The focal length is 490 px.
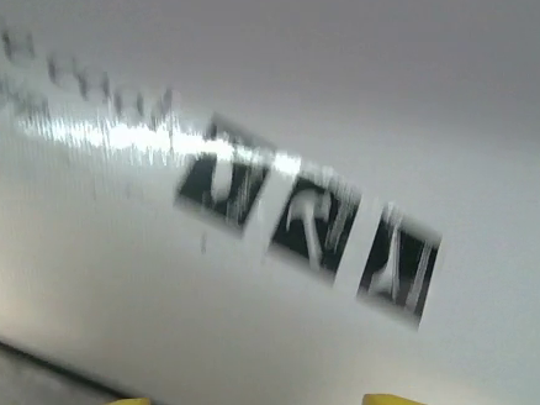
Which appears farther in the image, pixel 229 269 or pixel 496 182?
pixel 496 182

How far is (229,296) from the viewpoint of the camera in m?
0.120

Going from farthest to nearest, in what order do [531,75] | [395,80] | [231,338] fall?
[531,75], [395,80], [231,338]

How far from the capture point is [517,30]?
0.623ft

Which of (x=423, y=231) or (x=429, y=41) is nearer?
(x=423, y=231)

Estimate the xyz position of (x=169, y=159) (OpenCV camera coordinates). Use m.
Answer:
(-0.026, -0.011, 0.127)

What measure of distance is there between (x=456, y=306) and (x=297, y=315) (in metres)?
0.049

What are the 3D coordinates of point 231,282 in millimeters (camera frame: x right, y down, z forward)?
(-10, 20, 121)

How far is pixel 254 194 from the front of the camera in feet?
0.429

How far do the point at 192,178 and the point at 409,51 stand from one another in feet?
0.294

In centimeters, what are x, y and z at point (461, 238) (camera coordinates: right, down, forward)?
(5.7, 1.1, 14.7)

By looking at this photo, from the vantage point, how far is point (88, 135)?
0.404 feet

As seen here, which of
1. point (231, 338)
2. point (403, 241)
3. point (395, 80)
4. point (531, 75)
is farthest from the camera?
point (531, 75)

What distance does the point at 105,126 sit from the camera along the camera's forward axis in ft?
0.411

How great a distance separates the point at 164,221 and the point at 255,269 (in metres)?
0.026

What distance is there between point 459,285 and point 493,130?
5.8cm

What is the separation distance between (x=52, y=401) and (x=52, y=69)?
0.228 metres

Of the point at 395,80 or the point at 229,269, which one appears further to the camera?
the point at 395,80

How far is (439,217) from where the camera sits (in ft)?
0.482

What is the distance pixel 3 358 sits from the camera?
0.276 meters

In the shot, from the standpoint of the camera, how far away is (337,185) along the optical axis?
0.458 feet

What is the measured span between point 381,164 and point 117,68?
3.15 inches

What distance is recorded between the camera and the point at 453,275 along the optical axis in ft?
0.465
